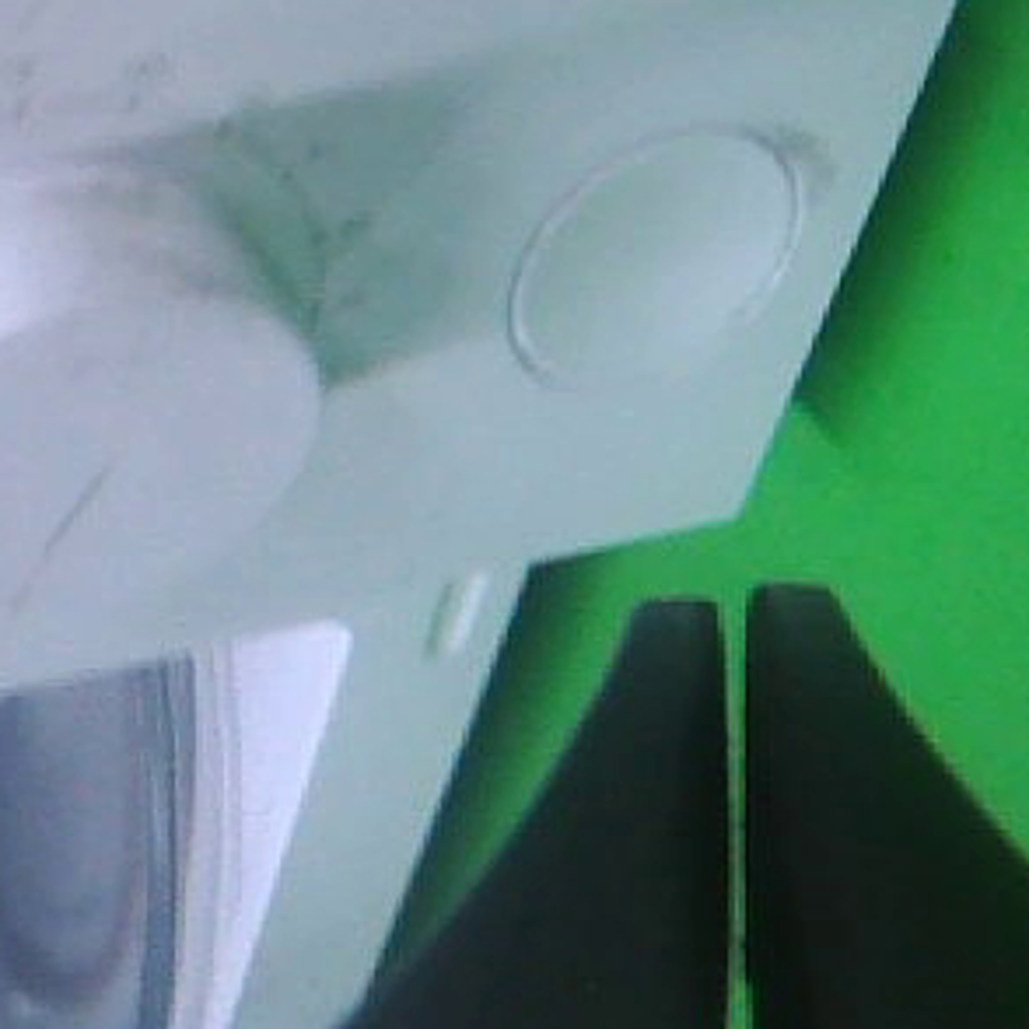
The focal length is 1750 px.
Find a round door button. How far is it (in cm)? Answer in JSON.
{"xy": [659, 243], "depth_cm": 17.9}
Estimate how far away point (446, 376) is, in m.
0.176
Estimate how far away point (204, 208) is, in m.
0.142
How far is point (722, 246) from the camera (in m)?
0.185
